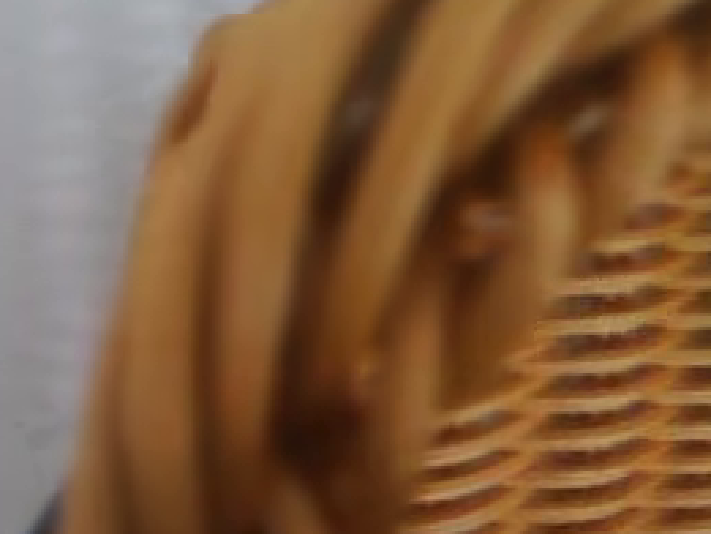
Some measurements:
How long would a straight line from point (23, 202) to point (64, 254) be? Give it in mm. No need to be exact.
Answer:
about 9 millimetres
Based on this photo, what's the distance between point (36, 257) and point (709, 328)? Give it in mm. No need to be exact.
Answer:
about 90 millimetres
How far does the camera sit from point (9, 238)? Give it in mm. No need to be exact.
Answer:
about 178 millimetres
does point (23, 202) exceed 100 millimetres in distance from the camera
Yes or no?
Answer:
yes
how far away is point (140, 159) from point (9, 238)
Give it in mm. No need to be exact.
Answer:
about 20 millimetres
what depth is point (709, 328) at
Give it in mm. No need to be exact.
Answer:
about 193 millimetres
